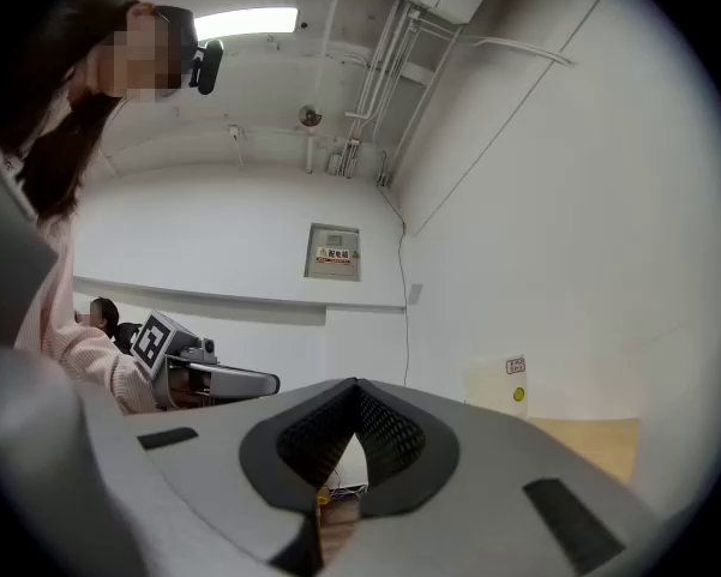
- depth at the spot at pixel (358,335): 1.3 meters.
- lens-to-spot at pixel (200,272) distance: 1.2 meters.
- the spot at pixel (227,160) camera range: 1.6 meters.
- more remote of the spot at pixel (298,176) and the spot at pixel (209,320): The spot at pixel (298,176).
- point-to-point distance the spot at pixel (227,160)–the spot at pixel (358,335): 2.4 meters.
- camera range to the spot at pixel (392,373): 1.3 meters.
